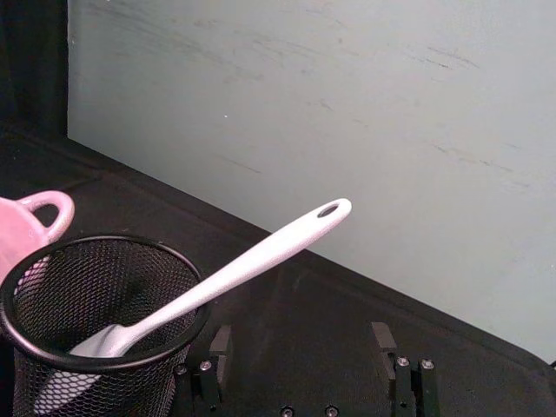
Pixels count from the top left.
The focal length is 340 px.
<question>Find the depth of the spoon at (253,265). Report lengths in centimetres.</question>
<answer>16.0</answer>
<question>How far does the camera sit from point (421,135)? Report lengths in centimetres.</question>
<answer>64.1</answer>
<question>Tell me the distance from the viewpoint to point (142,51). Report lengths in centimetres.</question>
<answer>74.9</answer>
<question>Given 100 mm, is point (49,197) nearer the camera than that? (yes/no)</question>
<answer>no</answer>
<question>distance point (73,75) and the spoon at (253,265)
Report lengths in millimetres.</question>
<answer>893</answer>
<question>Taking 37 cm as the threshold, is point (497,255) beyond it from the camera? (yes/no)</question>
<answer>yes</answer>
